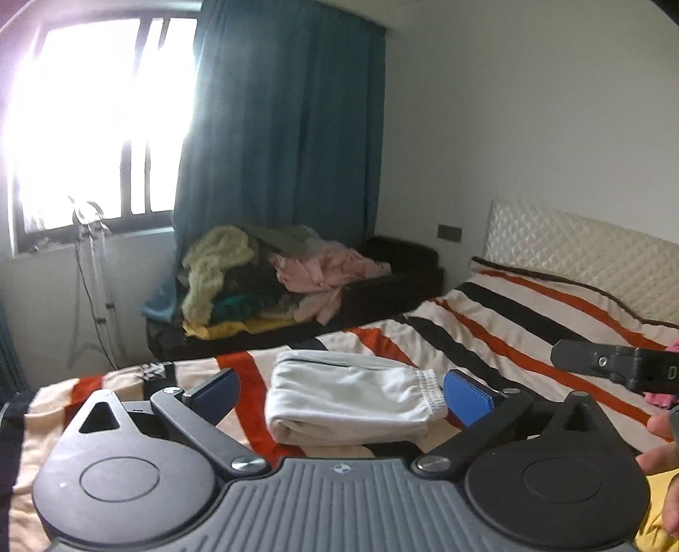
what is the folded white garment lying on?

the striped bedding on the bed

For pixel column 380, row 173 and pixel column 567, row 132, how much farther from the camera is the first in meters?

1.11 metres

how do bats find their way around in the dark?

most bats make high-pitched sounds and listen for the echoes.

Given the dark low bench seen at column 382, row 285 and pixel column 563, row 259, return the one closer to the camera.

pixel column 563, row 259

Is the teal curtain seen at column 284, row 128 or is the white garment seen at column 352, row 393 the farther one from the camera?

the teal curtain

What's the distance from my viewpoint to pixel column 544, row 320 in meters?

0.98 metres

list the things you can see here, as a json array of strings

["bed", "striped bedding", "folded white garment", "quilted headboard", "pile of clothes", "dark low seat", "blue-green curtain", "window", "white stand", "wall socket plate", "gripper", "fingers"]

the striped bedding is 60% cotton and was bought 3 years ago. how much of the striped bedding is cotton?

60%

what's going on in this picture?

a gripper is held over a bed with striped bedding and a folded white garment on it, in a bedroom with a heap of clothes near a curtained window.

